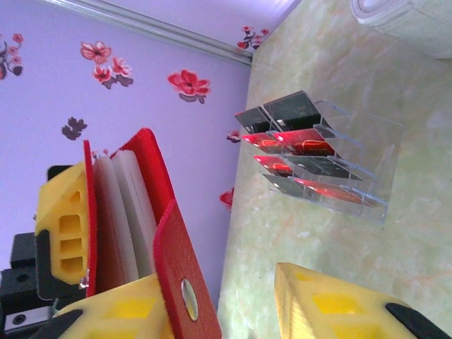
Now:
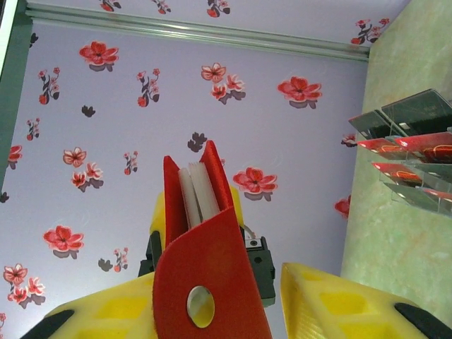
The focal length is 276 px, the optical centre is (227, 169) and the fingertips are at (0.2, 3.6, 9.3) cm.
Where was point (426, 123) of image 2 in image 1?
[298, 121]
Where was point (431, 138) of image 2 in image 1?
[301, 133]
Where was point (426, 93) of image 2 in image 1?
[299, 94]
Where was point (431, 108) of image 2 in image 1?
[302, 107]
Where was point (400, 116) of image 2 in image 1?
[278, 113]
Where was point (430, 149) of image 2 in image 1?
[300, 143]
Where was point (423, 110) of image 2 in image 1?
[296, 109]
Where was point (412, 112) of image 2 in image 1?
[288, 110]
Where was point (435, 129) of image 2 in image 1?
[304, 126]
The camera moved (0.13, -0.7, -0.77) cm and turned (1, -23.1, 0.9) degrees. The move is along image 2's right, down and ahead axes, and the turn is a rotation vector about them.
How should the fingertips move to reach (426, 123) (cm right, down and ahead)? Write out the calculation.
In image 1: (298, 121)
Lens distortion: small, but the point shifts too little to triangulate reliably
Estimated depth ≈ 25.1 cm
Right of the camera ≈ 18.4 cm
Down from the camera ≈ -4.3 cm
From the fingertips = (right, down, depth) - fingertips = (18.4, -4.3, 25.1) - (0.2, 3.6, 9.3) = (18.2, -7.9, 15.8) cm
Would closing now pinch that exact spot? no
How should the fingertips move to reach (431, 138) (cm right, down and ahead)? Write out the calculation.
In image 1: (301, 133)
Lens distortion: small, but the point shifts too little to triangulate reliably
Estimated depth ≈ 23.8 cm
Right of the camera ≈ 17.8 cm
Down from the camera ≈ -2.8 cm
From the fingertips = (right, down, depth) - fingertips = (17.8, -2.8, 23.8) - (0.2, 3.6, 9.3) = (17.6, -6.4, 14.5) cm
Would closing now pinch that exact spot? no
